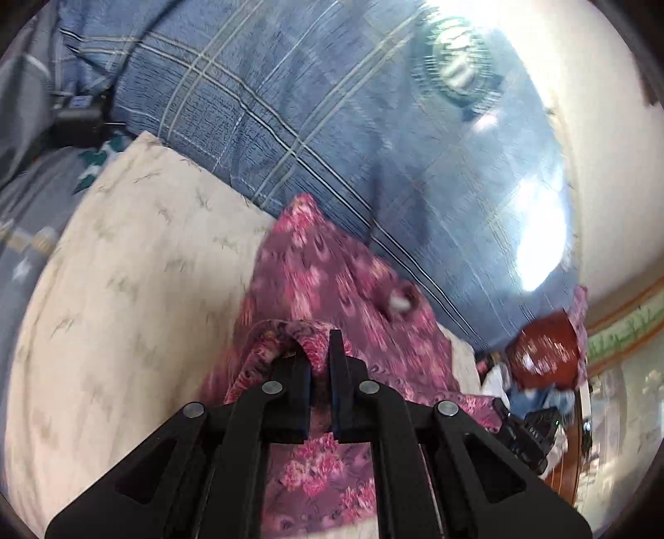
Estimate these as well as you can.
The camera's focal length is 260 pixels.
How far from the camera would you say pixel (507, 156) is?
232 mm.
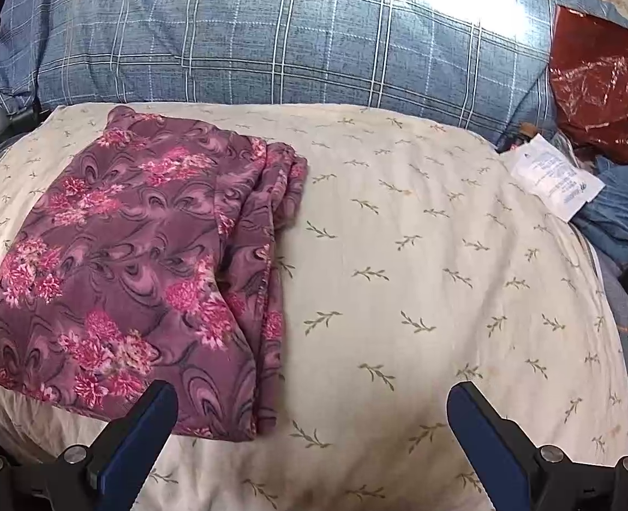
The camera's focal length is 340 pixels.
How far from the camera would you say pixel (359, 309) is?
230 mm.
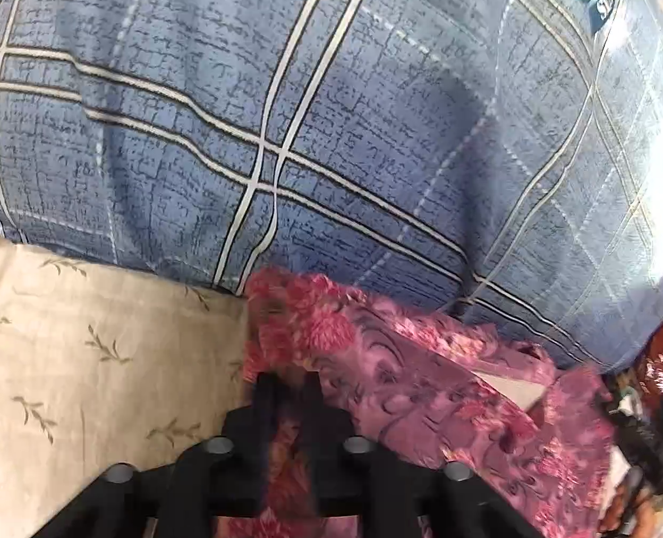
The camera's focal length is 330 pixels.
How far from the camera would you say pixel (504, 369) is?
195 mm.
